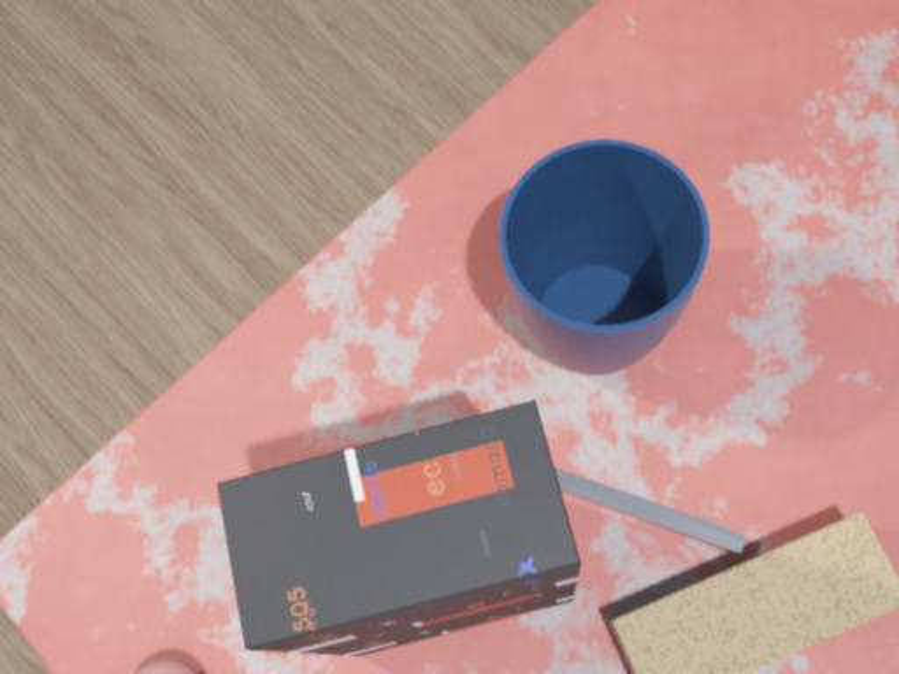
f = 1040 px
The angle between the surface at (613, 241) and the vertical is 10°.
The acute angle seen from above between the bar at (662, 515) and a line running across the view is 21°.
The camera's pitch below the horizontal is 71°.
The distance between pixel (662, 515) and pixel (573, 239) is 6.2 inches.
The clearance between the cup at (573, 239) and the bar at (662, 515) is 2.1 inches.
